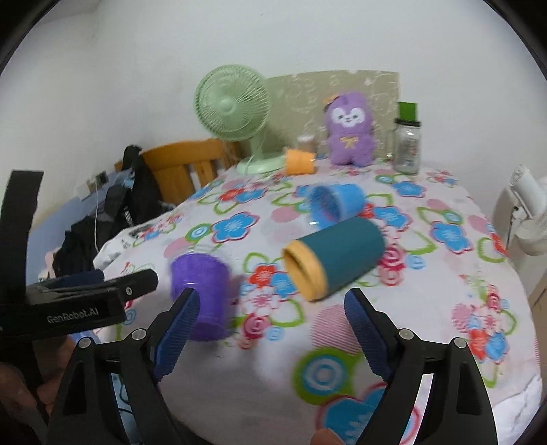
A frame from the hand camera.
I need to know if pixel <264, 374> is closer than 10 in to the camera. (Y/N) Y
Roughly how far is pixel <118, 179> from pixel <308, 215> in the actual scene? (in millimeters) 1109 mm
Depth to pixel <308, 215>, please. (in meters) 0.351 m from the camera.
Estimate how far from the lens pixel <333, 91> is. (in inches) 20.0 in or so.
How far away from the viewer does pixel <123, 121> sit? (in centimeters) Pixel <123, 121> sits about 85.0 cm away.
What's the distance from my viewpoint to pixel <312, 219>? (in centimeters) Pixel <312, 219> sits about 32.3 cm away.
